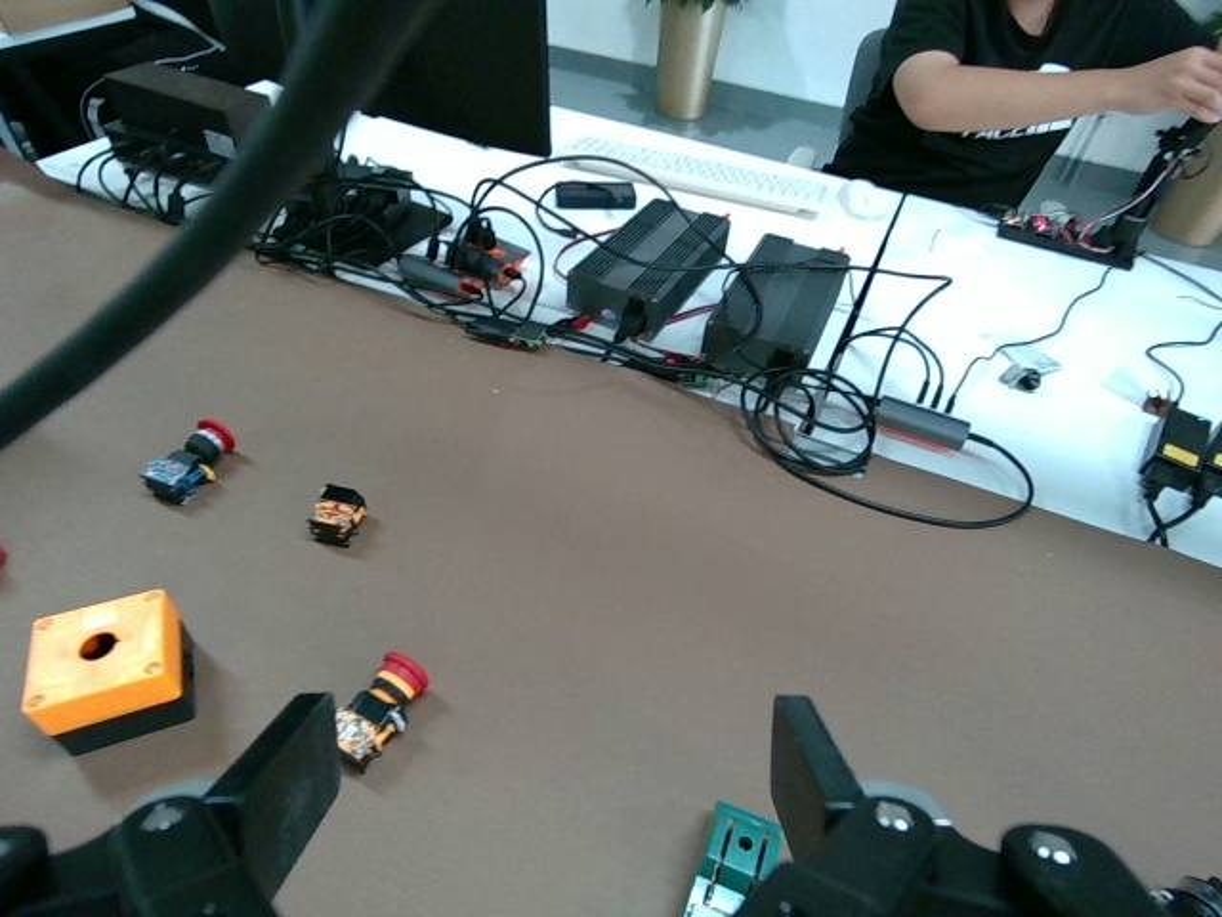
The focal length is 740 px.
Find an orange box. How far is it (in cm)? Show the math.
Location: (107, 667)
Edges: (88, 606), (121, 737)
Apparent span = sqrt((121 - 88)**2 + (737 - 606)**2) = 135 px
True span ~ 9.1 cm
Distance = focal length * true span / apparent span = 740 * 9.1 / 135 = 49.9 cm
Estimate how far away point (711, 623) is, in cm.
60.4
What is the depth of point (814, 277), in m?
0.909
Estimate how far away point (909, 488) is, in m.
0.732
